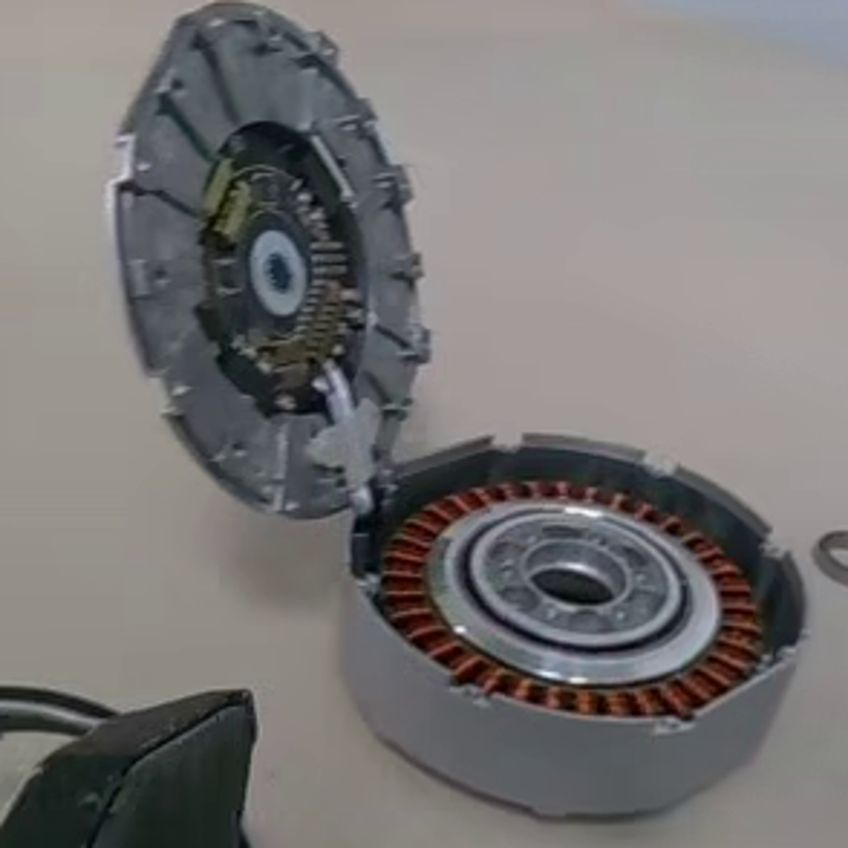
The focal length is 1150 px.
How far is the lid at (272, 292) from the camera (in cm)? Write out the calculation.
True span ~ 8.6 cm
Endpoints: (234, 4), (303, 516)
Apparent span = sqrt((303 - 234)**2 + (516 - 4)**2) = 517 px
Distance = focal length * true span / apparent span = 1150 * 8.6 / 517 = 19.1 cm
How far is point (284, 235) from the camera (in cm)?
21.0
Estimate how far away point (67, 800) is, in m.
0.075
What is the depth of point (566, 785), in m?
0.199
